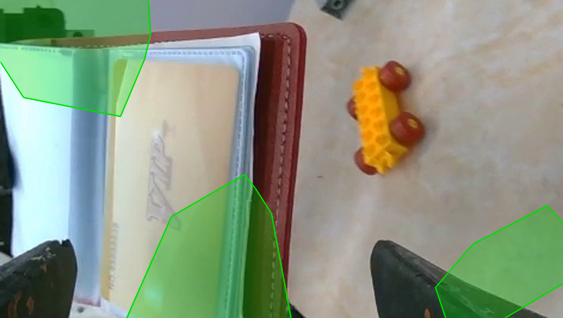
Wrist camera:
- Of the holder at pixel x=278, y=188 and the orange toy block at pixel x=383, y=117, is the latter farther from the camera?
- yes
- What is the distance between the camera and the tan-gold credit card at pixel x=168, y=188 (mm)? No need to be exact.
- approximately 157 millimeters
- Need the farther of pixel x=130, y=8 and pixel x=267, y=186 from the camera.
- pixel x=130, y=8
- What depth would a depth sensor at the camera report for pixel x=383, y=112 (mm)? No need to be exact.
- approximately 450 millimeters
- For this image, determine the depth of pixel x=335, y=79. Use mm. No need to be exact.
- approximately 602 millimeters
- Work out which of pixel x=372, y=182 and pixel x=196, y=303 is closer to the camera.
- pixel x=196, y=303
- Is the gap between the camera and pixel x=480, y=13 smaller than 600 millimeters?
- yes
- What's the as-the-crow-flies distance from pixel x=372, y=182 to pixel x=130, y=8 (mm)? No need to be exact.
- approximately 478 millimeters
